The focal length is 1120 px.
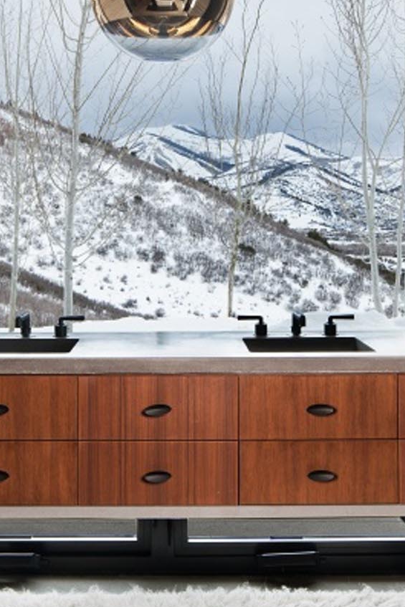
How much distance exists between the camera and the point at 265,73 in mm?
4453

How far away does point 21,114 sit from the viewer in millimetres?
4416

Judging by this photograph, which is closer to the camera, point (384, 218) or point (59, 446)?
point (59, 446)

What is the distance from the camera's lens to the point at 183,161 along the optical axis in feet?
14.6

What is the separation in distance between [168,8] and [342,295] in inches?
82.8

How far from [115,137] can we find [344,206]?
3.11ft

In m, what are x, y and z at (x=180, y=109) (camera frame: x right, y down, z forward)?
(-0.09, -0.76, 4.43)

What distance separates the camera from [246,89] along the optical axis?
14.6 ft

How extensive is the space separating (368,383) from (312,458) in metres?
0.28

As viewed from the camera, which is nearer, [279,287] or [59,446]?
[59,446]

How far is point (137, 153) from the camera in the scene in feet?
14.5

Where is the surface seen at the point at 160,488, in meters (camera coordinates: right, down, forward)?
(-0.13, 0.56, 3.40)

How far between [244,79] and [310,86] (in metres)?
0.26

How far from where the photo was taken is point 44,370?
3.39 metres

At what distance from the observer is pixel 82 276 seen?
4.46 meters

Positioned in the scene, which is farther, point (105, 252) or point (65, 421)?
point (105, 252)

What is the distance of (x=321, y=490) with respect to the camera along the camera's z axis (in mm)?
3417

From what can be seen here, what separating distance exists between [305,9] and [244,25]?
9.7 inches

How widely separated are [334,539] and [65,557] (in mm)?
1048

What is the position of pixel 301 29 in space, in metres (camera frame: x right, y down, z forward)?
(0.39, -1.07, 4.44)

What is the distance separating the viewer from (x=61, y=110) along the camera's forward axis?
14.5 ft
